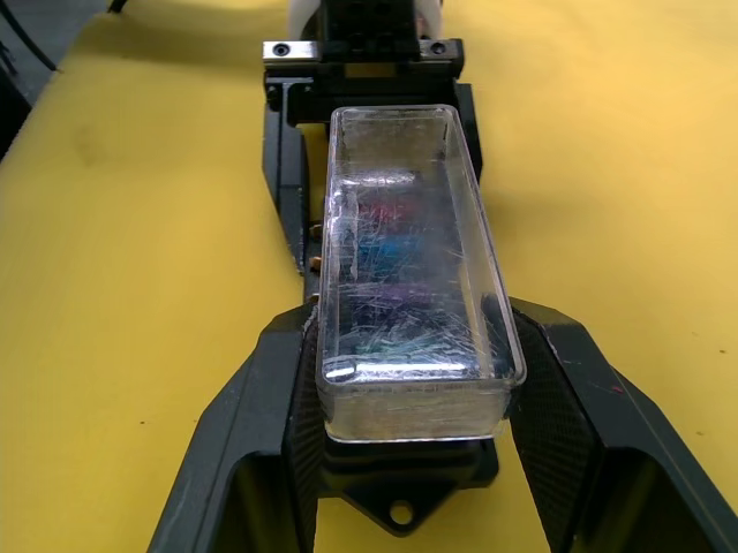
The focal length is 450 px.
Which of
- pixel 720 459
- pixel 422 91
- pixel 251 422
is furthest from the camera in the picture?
pixel 422 91

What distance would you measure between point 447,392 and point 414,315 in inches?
0.71

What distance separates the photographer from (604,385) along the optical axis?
0.065 m

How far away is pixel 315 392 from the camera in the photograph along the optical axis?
0.258 feet

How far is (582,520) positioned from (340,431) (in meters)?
0.042

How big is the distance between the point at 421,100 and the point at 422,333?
0.124 meters

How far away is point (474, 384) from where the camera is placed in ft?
0.244

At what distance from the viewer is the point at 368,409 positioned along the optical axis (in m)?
0.080

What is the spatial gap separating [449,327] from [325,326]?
23 millimetres

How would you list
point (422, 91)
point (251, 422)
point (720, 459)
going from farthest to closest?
1. point (422, 91)
2. point (720, 459)
3. point (251, 422)

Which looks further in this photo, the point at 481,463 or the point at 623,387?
the point at 481,463

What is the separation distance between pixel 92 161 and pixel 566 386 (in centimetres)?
20.0

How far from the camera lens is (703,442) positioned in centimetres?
12.5

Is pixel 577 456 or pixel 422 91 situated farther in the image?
pixel 422 91

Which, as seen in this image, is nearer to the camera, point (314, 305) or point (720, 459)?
point (314, 305)

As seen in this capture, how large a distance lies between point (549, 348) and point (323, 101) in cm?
13.8

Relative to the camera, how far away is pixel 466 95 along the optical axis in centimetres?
17.6

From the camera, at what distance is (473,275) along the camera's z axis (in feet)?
0.309

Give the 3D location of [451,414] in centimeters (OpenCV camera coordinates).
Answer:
(1.5, 2.5, 8.1)

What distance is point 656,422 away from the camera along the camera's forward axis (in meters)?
0.061

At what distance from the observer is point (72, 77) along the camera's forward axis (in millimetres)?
222

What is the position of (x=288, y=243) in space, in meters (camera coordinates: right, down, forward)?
(-0.027, -0.010, 0.153)

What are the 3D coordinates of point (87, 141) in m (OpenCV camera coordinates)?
(-0.123, -0.058, 0.197)
